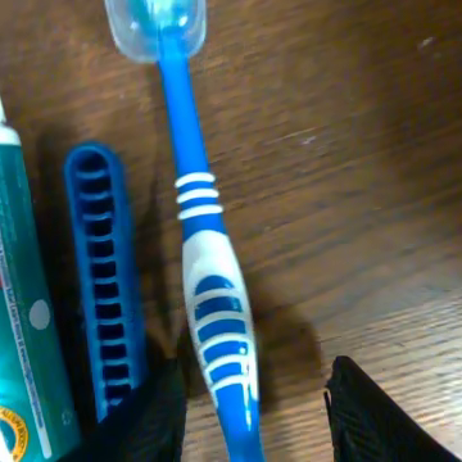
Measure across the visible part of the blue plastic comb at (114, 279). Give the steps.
Physical size ~ 1.1 cm
Edge pixels: (80, 284), (136, 276)
Size in pixels = sqrt((136 - 80)**2 + (284 - 276)**2) = 57 px
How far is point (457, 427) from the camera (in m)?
0.106
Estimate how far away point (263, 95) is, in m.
0.098
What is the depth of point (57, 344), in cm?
8.9
